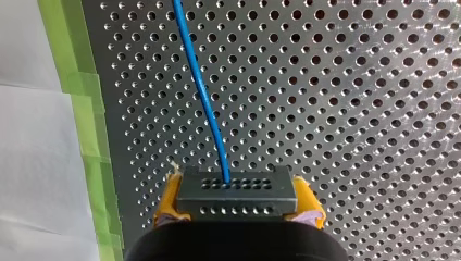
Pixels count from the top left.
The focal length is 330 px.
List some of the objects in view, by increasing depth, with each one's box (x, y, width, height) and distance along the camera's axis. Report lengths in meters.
- green tape: [39, 0, 84, 261], 0.344 m
- white sheet: [0, 0, 61, 92], 0.376 m
- white sheet: [0, 86, 98, 175], 0.498 m

